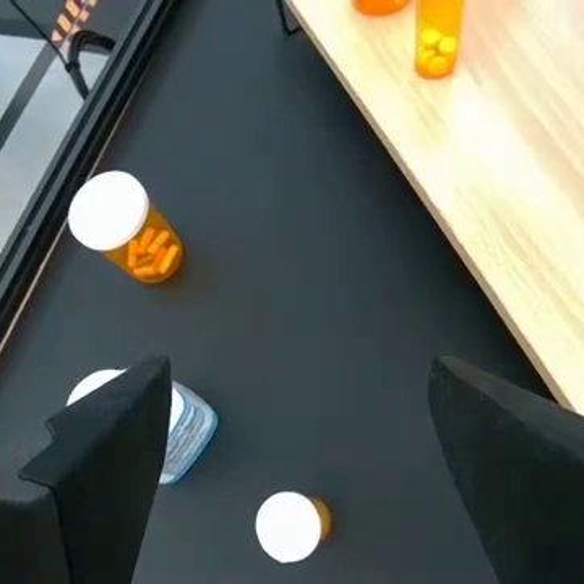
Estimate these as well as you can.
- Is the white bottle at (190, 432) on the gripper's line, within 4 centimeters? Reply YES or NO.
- NO
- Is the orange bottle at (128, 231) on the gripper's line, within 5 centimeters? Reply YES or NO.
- NO
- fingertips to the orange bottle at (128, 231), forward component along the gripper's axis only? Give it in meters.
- about 0.178 meters
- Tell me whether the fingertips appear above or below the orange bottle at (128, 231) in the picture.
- below
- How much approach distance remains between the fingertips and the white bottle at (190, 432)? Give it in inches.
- about 5.1 inches
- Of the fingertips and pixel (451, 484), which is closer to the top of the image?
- the fingertips
